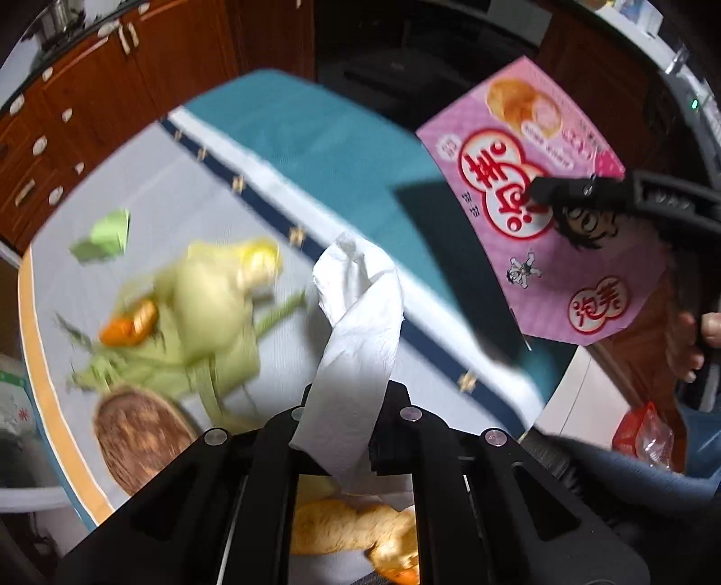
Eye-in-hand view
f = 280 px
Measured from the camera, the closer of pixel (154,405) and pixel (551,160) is pixel (551,160).
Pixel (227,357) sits 6.2 inches from the camera.
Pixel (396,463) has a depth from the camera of 2.6 inches.
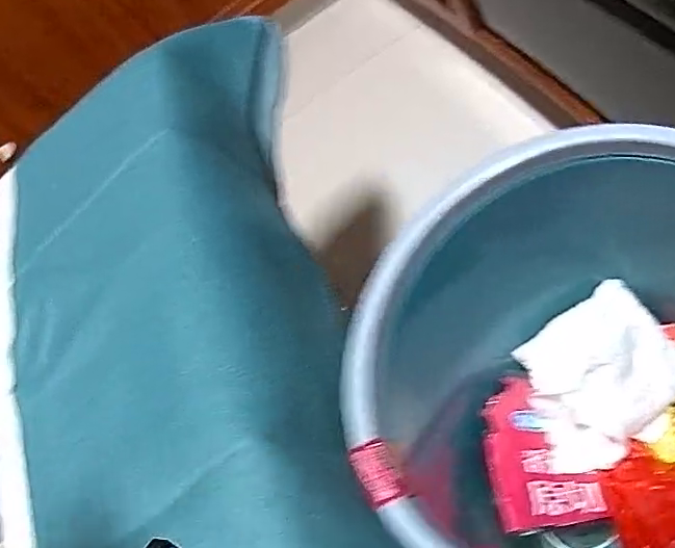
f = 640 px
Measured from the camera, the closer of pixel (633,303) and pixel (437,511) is pixel (437,511).
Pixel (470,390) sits 15.4 inches from the camera.
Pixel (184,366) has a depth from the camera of 11.1 inches.
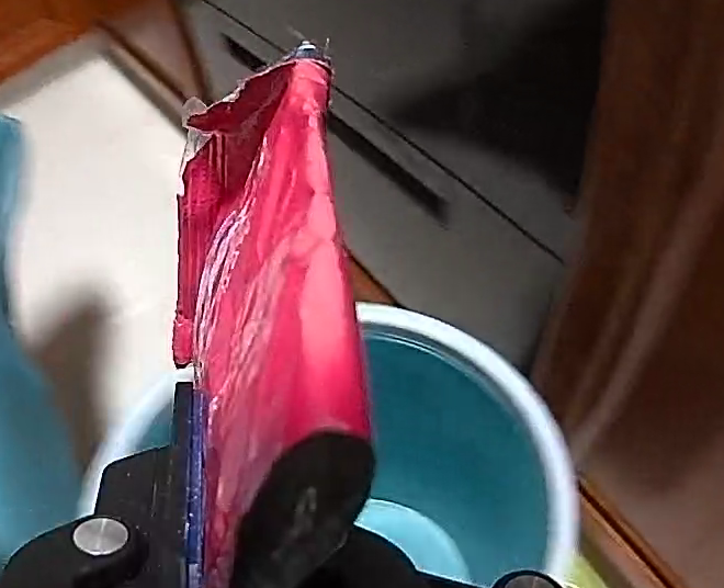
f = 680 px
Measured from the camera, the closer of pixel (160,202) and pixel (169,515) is pixel (169,515).
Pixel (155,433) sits 13.1 inches from the camera.
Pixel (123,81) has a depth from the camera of 48.4 inches.
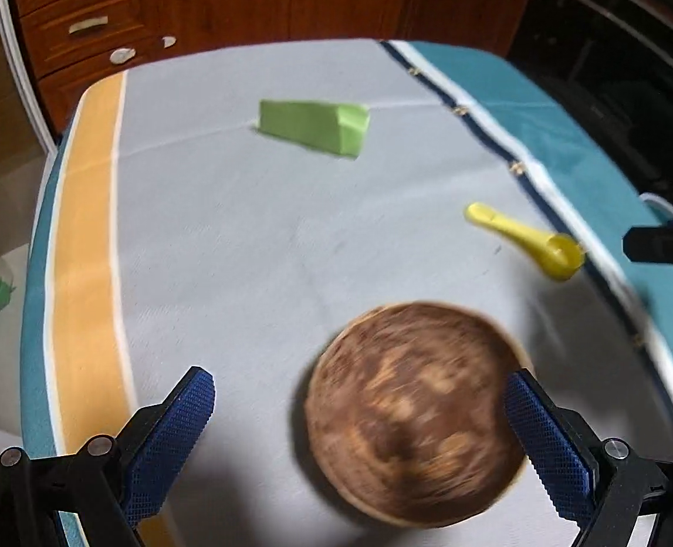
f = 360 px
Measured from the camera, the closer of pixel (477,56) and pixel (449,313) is pixel (449,313).
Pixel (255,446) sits 6.0 inches from the camera.
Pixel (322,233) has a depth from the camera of 8.7 inches.
